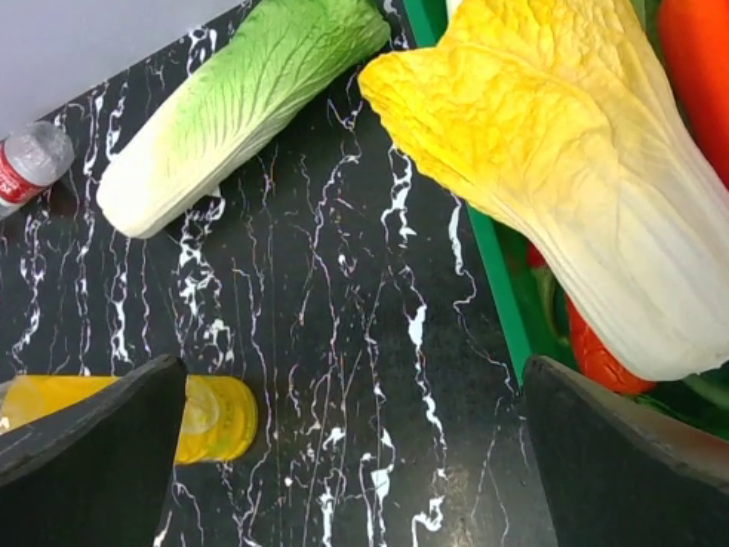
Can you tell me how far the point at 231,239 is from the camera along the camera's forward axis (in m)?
0.513

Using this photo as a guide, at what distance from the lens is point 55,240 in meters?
0.657

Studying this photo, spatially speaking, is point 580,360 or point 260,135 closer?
point 580,360

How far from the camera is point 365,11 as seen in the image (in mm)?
413

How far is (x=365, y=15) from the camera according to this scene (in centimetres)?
41.5

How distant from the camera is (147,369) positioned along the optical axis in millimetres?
127

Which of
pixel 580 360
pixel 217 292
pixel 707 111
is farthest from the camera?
pixel 217 292

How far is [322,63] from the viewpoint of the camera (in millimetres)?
435

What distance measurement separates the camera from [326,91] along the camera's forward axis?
1.608 ft

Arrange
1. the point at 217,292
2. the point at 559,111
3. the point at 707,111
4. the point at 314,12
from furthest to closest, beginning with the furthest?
1. the point at 217,292
2. the point at 314,12
3. the point at 707,111
4. the point at 559,111

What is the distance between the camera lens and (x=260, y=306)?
0.481 m

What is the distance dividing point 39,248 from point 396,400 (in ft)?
1.640

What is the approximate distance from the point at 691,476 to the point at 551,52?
19.5cm

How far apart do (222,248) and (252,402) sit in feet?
0.468

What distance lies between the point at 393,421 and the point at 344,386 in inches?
1.87

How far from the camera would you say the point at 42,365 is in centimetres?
62.5

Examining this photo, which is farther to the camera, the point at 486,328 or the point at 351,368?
the point at 351,368

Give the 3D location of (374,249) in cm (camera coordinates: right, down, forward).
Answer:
(0.7, -1.7, 43.5)

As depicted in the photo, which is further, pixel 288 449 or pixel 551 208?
pixel 288 449

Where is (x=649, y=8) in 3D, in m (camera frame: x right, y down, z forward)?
(0.153, -0.143, 0.315)

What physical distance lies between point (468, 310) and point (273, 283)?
172 mm

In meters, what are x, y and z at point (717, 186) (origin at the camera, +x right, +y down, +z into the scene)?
(0.147, -0.036, 0.241)

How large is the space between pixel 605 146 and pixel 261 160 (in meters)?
0.338
